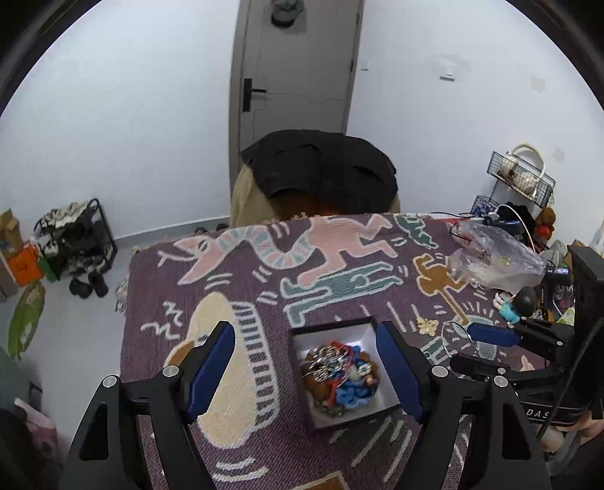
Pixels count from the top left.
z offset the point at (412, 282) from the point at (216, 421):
20.3 cm.
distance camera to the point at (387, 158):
69.0 cm.
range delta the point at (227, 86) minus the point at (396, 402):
87.9 cm.
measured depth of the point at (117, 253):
139.6 cm.
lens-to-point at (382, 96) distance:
112.7 cm.
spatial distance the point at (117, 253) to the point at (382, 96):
220.7 cm.
